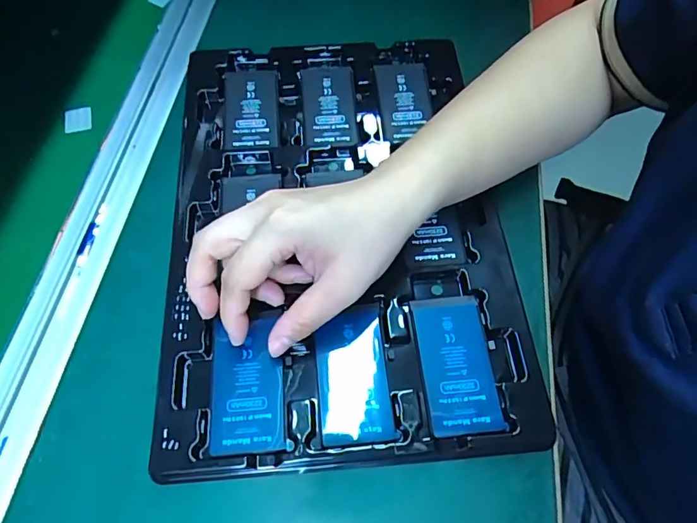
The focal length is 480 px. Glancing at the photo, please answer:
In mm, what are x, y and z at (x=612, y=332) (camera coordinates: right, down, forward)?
(157, 42, 283)

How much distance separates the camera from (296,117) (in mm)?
380

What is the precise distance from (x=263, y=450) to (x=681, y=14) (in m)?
0.337

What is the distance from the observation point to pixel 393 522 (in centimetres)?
26.2

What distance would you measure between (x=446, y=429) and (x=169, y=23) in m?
0.424

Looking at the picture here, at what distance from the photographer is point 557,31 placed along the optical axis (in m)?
0.336

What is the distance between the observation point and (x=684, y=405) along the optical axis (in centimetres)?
22.4

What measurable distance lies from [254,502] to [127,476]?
0.241 ft

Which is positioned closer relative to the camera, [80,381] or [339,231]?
[339,231]

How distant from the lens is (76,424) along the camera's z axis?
0.914 ft

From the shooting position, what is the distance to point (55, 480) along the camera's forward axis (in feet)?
0.866

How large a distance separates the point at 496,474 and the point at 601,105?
263 millimetres

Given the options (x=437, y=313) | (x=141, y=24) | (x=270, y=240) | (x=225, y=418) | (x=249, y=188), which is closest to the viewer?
(x=270, y=240)

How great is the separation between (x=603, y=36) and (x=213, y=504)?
0.379m

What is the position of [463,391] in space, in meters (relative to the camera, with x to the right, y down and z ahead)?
(0.069, 0.078, 0.286)

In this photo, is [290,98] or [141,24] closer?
[290,98]

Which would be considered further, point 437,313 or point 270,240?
point 437,313

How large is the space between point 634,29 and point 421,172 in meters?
0.162

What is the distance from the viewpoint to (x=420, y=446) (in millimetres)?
265

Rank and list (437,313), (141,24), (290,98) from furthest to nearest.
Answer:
1. (141,24)
2. (290,98)
3. (437,313)

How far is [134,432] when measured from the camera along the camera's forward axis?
28.0 centimetres

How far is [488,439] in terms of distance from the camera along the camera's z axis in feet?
0.893

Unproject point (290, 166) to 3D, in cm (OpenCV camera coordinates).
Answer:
(-4.4, -7.1, 35.4)
